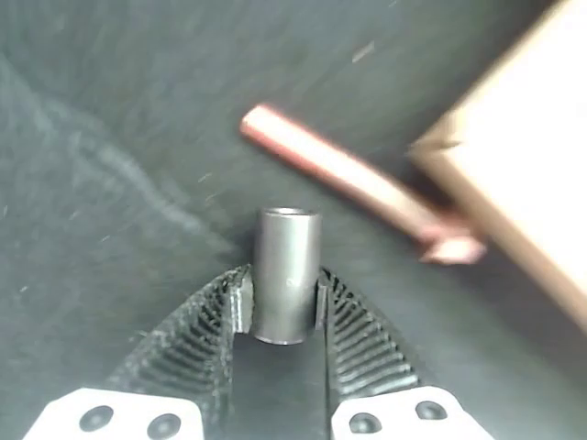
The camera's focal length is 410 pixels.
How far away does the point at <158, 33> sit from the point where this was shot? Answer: 5.1 in
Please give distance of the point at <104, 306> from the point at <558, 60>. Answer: 6.6 in
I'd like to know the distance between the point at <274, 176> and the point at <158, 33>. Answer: 2.2 in
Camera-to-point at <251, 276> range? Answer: 4.8 in
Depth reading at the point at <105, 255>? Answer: 5.5 in
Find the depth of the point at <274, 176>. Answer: 5.4 in
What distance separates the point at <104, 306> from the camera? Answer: 5.6 in
